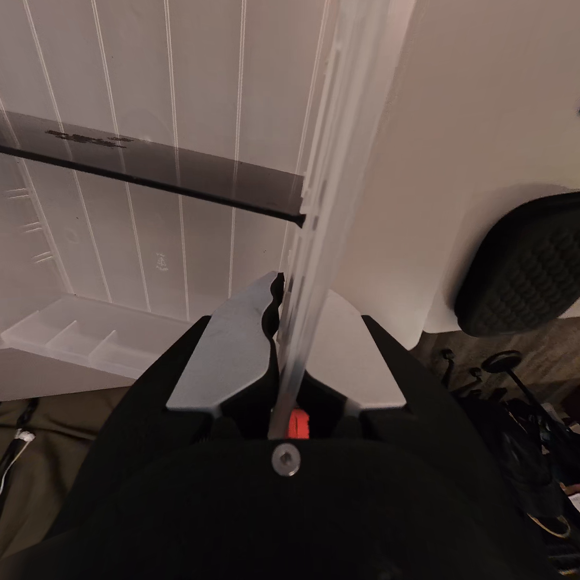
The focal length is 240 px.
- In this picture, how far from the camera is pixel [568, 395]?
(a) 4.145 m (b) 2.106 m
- b
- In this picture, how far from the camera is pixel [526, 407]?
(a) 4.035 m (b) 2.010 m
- b
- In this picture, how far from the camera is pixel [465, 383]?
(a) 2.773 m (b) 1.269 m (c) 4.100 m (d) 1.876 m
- d
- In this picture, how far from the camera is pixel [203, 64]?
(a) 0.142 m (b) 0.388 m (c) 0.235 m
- a
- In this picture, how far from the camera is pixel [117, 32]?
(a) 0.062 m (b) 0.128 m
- b
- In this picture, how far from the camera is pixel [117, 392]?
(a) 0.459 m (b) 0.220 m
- a
